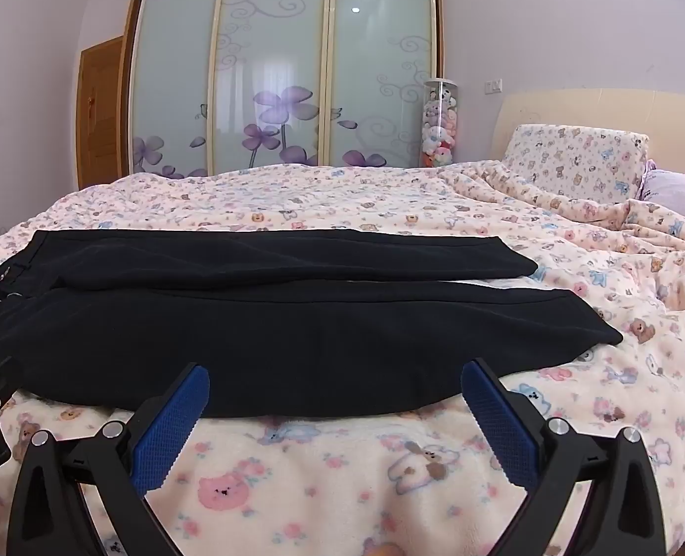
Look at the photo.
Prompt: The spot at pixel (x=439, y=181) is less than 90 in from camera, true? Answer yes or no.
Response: Yes

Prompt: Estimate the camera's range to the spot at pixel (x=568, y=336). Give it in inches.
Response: 8.9 in

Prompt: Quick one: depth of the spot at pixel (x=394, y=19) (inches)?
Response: 66.9 in

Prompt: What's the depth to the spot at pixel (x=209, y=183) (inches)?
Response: 41.3 in

